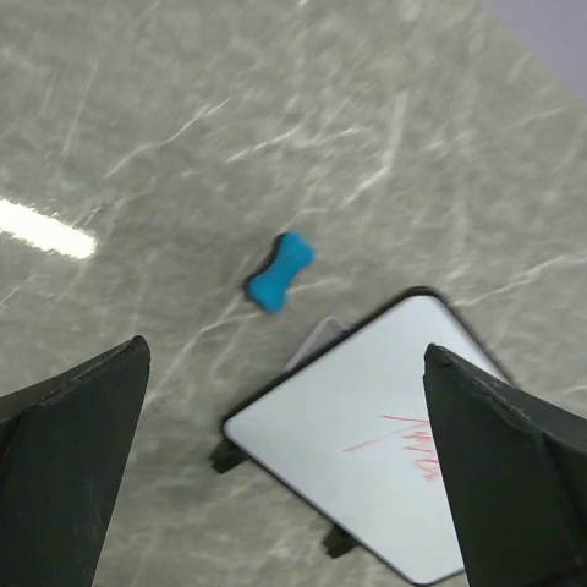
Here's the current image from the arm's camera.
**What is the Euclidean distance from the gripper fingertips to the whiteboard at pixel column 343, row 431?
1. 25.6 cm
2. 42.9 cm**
1

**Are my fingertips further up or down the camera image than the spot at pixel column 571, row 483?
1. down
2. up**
2

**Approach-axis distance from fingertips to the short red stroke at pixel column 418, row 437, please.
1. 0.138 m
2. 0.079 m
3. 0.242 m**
2

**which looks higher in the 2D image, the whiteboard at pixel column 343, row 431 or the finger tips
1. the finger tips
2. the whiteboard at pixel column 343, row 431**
1

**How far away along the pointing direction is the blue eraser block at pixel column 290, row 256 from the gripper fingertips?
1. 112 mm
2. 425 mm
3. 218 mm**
3

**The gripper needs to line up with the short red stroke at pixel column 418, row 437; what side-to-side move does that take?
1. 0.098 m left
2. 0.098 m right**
2

